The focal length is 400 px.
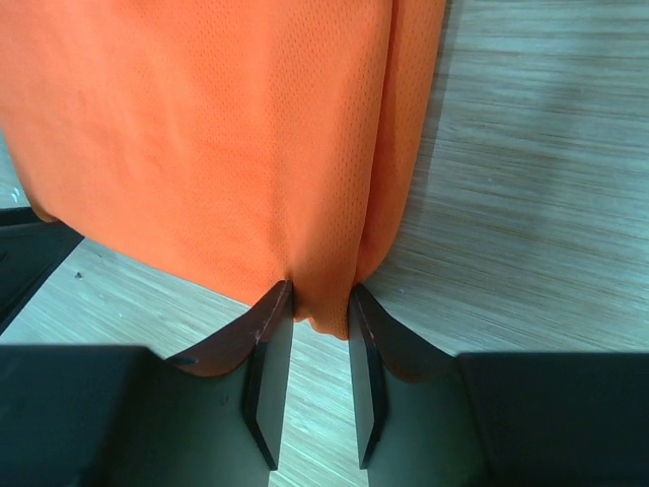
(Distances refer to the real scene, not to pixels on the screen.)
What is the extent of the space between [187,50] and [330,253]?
89mm

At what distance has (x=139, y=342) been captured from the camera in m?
0.28

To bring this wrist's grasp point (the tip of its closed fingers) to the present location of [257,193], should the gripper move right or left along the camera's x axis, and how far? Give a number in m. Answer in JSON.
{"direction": "left", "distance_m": 0.023}

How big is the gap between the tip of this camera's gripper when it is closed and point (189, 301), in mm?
102

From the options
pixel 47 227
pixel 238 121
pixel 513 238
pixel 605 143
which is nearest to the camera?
pixel 605 143

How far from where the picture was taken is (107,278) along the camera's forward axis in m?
0.26

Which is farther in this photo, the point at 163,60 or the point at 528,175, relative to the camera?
the point at 163,60

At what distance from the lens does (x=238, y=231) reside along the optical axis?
0.526 ft

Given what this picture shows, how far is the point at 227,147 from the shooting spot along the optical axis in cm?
14.8

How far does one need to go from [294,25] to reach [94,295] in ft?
0.83

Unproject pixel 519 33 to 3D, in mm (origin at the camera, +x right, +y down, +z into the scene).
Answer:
(46, -50, 93)

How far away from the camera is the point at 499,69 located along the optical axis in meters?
0.10

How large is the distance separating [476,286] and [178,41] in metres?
0.13

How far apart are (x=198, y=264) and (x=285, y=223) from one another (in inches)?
2.32

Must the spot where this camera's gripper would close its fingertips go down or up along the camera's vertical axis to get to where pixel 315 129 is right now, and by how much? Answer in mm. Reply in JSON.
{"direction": "up", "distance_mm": 53}

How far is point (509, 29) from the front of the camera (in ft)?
0.31

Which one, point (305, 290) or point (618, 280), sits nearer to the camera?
point (618, 280)

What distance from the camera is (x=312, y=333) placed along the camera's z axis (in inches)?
6.90

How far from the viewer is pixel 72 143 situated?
20.4 centimetres

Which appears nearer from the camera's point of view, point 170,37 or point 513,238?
point 513,238

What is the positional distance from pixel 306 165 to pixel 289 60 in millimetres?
32

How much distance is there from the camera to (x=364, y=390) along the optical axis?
8.8cm

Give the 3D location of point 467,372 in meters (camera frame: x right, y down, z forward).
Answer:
(0.012, 0.011, 0.034)

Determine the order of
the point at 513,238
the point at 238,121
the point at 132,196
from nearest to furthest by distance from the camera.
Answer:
1. the point at 513,238
2. the point at 238,121
3. the point at 132,196

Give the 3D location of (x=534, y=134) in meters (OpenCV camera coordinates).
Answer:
(0.053, -0.028, 0.100)

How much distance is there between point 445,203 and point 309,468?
0.18 m

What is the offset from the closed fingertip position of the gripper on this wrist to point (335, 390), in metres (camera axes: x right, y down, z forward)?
(0.007, 0.050, 0.034)
